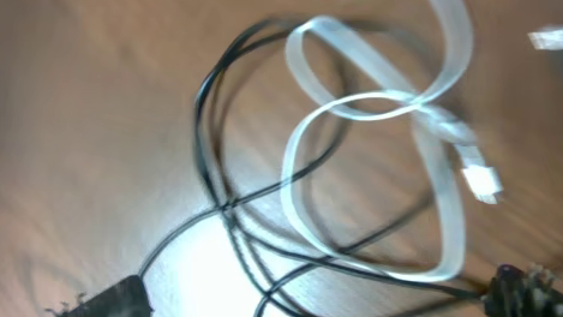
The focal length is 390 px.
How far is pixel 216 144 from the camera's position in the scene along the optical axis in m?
0.313

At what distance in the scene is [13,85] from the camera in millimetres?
385

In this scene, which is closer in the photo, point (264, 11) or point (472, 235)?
point (472, 235)

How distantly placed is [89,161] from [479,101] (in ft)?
1.054

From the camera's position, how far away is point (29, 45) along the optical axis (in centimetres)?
37.8

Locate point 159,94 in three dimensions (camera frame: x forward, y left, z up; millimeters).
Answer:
(331, 100, 53)

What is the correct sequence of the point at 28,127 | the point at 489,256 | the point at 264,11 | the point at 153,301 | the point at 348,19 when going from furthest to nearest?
the point at 28,127
the point at 153,301
the point at 264,11
the point at 348,19
the point at 489,256

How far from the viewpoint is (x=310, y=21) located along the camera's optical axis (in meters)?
0.287

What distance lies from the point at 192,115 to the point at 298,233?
12.7cm

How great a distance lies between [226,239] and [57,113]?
0.655ft

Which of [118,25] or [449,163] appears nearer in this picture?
[449,163]

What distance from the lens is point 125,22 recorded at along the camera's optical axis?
34.2 centimetres

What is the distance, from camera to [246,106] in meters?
0.304

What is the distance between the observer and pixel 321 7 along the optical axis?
0.931 ft

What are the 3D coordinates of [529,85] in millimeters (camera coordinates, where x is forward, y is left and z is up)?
(238, -159, 46)

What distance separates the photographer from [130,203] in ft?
1.122

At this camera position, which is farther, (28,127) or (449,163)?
(28,127)

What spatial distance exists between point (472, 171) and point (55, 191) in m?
0.355

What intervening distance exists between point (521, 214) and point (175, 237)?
0.849 feet

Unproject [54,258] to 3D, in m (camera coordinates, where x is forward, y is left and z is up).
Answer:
(0.371, 0.209, -0.093)

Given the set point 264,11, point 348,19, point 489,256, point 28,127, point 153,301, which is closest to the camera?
point 489,256

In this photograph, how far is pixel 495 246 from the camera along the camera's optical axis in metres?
0.244

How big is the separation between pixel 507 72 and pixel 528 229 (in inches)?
4.03
